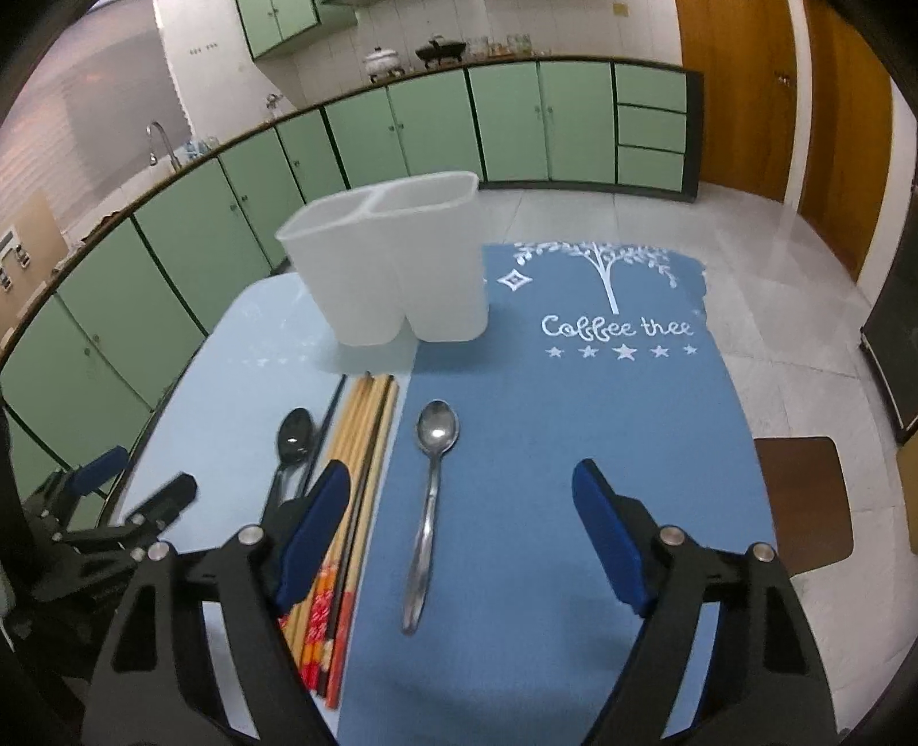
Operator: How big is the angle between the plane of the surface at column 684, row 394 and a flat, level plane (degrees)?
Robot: 0 degrees
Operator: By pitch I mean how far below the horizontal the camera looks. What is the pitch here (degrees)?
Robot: 48 degrees
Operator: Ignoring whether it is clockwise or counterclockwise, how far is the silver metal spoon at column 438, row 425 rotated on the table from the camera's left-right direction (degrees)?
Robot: 81 degrees
